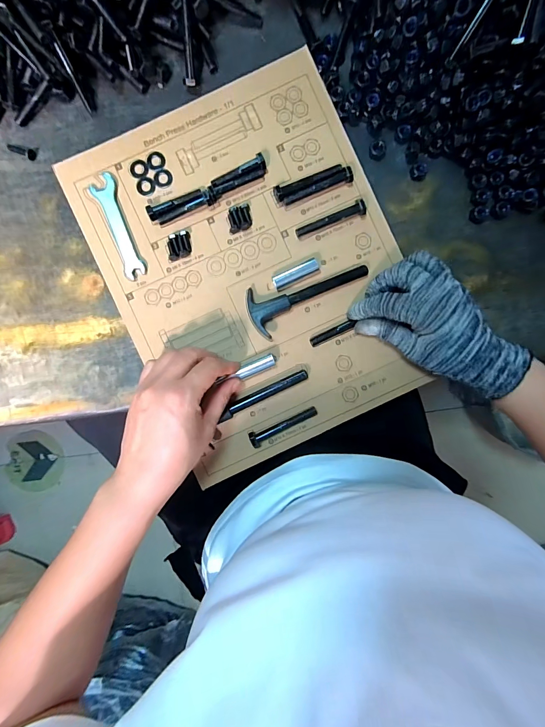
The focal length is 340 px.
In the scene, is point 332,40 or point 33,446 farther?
point 33,446

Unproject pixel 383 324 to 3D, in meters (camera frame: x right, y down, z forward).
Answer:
(0.110, -0.038, 0.332)

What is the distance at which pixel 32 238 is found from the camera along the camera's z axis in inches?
14.39

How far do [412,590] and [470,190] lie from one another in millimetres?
377

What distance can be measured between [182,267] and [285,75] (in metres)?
0.230

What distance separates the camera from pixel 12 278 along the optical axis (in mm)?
368

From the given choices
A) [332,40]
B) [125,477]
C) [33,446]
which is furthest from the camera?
[33,446]

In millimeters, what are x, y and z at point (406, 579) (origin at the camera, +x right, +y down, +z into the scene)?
(80, 129, 201)

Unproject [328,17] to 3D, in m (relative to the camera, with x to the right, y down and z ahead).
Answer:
(0.060, -0.373, 0.361)

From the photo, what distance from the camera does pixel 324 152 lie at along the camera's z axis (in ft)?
1.174

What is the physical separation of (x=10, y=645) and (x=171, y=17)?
579 millimetres

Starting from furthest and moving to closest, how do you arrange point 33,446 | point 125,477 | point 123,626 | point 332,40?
point 33,446 → point 123,626 → point 332,40 → point 125,477

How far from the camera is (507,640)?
17.0cm

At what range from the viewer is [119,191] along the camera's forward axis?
35.9 cm

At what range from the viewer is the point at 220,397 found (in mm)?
324

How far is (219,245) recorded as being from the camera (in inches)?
14.23

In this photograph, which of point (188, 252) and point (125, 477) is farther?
point (188, 252)

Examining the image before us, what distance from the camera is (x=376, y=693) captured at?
0.557ft

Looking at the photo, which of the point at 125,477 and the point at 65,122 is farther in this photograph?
the point at 65,122

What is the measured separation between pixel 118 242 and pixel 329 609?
37.6 centimetres

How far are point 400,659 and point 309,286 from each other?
0.303m

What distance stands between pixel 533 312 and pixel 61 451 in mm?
1262

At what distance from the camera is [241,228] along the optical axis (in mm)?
359
